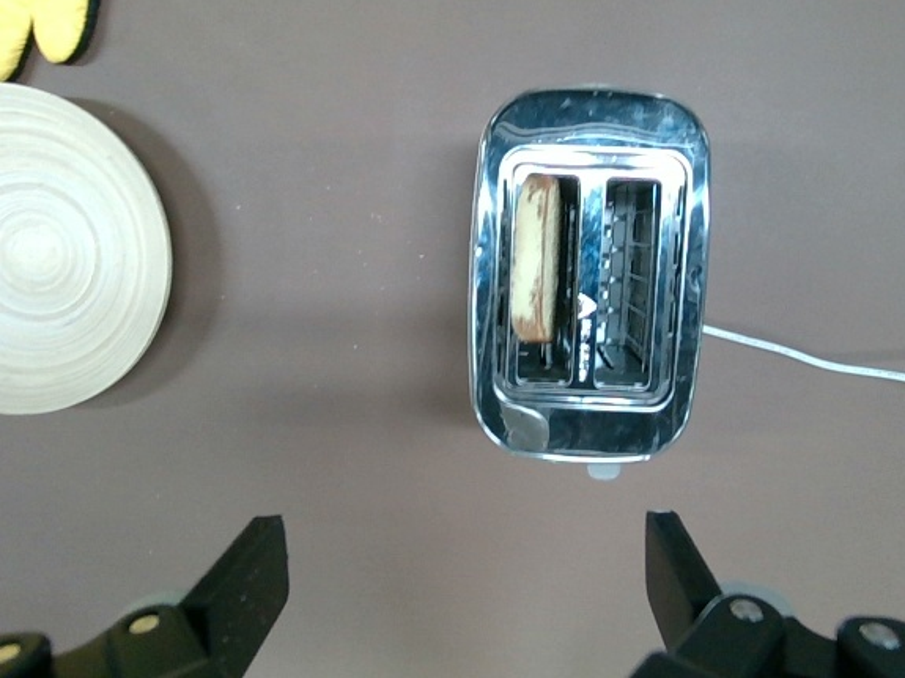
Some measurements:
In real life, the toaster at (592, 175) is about 24.7 cm long.
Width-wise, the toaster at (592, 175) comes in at 15.4 cm.
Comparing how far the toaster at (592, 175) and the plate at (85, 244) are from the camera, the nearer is the toaster.
